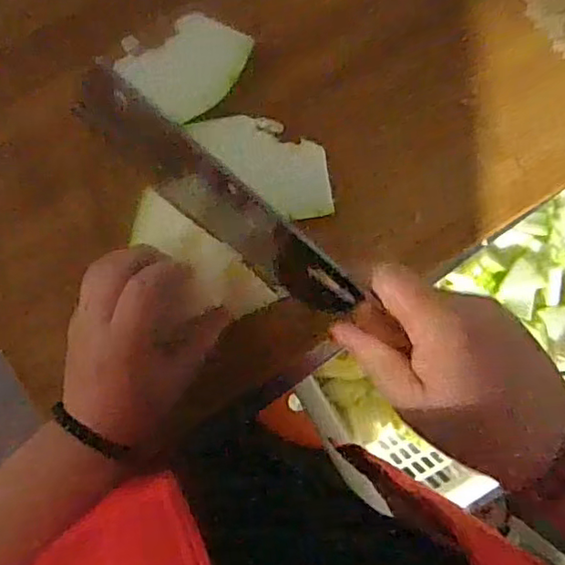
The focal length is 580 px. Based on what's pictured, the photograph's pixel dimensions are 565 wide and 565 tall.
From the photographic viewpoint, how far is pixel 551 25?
490 millimetres

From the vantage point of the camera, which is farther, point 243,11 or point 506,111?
point 506,111

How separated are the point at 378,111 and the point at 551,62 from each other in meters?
0.15

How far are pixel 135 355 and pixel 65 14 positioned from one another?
257 mm

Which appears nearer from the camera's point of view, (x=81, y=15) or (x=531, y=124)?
(x=81, y=15)

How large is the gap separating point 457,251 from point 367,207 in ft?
0.26

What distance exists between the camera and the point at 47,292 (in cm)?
41.2

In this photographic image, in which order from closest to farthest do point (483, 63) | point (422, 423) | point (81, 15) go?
1. point (422, 423)
2. point (81, 15)
3. point (483, 63)

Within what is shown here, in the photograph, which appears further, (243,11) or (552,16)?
(552,16)

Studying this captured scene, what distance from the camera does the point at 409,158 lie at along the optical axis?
0.47 m

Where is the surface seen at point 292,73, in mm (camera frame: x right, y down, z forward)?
(7, -168, 452)

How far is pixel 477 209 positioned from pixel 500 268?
0.31m

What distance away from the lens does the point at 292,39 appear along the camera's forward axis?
1.473 ft

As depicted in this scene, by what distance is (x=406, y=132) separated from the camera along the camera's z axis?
46.5 centimetres

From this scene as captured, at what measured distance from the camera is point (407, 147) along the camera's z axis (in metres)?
0.47

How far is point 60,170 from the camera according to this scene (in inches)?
16.06

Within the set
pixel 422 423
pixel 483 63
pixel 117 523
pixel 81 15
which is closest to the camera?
pixel 117 523

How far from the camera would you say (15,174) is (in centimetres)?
40.3

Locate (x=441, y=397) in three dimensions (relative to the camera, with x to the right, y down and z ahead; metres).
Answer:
(0.072, 0.052, 0.291)

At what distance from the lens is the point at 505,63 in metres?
0.48

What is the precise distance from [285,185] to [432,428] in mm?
217

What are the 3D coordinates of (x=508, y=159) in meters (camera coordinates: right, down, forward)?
(0.177, -0.102, 0.486)

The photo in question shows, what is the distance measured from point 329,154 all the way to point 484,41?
0.518 feet
